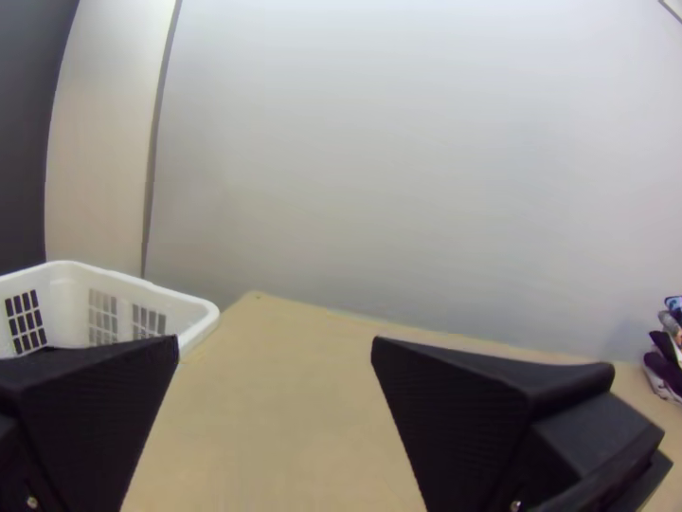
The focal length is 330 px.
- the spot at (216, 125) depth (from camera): 69 cm
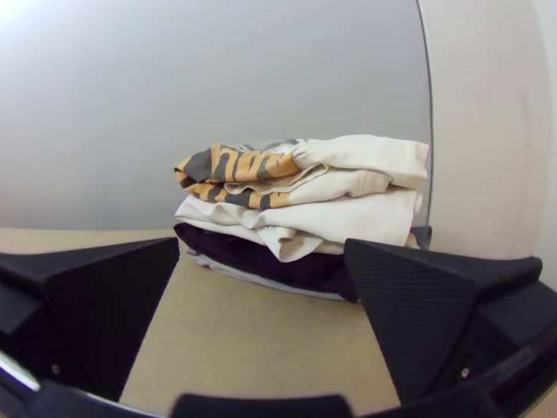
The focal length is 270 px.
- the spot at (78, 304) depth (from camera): 5 cm
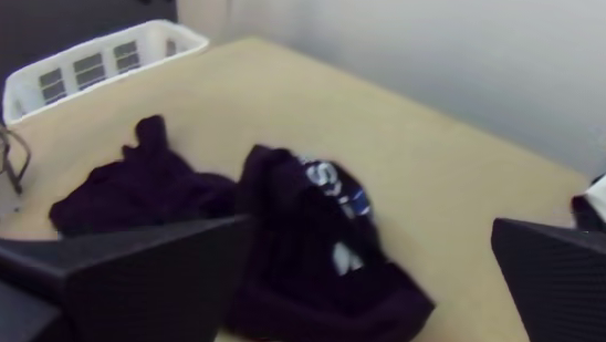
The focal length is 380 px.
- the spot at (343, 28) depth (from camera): 89 cm
